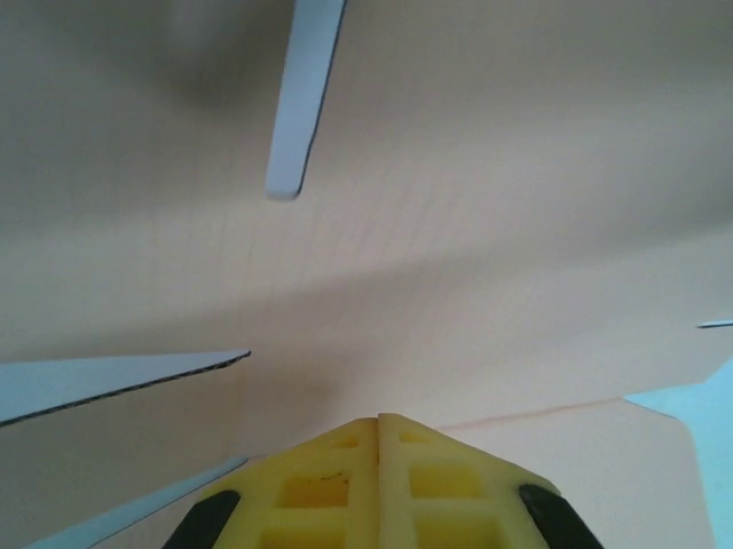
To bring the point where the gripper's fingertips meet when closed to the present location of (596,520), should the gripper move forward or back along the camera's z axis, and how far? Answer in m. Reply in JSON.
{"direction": "forward", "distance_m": 0.058}

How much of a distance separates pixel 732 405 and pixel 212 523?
0.744 ft

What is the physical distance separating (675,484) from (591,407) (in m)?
0.050

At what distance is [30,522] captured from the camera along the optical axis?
0.087 meters

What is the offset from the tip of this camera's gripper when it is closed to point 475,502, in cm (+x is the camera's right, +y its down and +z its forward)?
(1.3, -0.4, -3.3)

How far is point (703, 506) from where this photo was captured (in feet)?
0.575

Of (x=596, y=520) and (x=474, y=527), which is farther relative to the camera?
(x=596, y=520)

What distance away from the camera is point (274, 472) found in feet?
0.227

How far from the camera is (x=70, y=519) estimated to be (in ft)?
0.302

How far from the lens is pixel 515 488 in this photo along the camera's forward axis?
62 millimetres

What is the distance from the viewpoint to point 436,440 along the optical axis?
0.253 ft

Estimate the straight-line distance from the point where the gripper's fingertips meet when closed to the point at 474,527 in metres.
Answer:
0.038

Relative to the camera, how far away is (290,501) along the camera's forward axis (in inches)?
2.77

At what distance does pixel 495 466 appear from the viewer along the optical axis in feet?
0.225

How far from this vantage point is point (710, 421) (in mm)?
187

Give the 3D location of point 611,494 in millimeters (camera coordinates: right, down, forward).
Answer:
(87, 77, 156)

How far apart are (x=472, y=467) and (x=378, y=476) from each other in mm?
15

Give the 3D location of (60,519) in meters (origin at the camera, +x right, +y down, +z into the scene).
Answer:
(-0.062, 0.050, 0.091)

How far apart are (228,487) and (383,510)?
0.077ft

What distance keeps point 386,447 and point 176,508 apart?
0.194 ft

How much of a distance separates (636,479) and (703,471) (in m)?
0.041

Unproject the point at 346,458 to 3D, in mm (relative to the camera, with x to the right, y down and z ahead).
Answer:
(-3, 30, 73)
